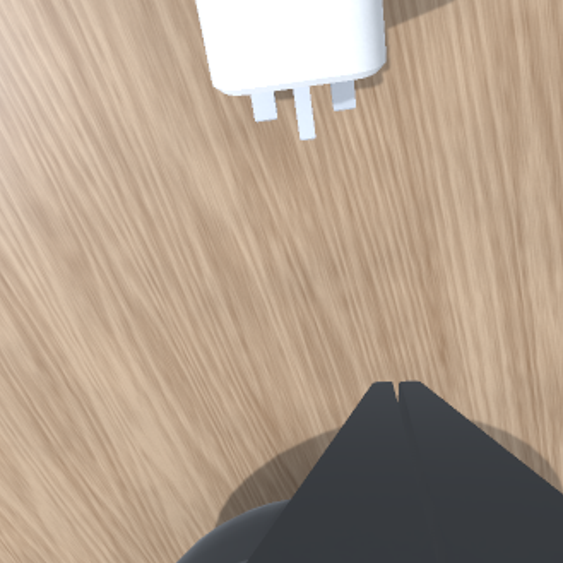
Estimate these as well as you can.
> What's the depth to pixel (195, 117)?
The depth is 21.2 centimeters.
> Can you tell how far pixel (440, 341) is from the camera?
Around 25.6 centimeters.
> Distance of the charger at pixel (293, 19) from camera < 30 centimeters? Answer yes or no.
yes
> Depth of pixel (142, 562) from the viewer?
Depth: 31.9 centimeters.
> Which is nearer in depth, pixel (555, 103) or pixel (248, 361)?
Pixel (555, 103) sits closer.
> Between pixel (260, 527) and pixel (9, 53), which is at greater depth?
Pixel (260, 527) is more distant.
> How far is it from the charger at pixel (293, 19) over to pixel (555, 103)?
Looks like 9.3 centimeters.
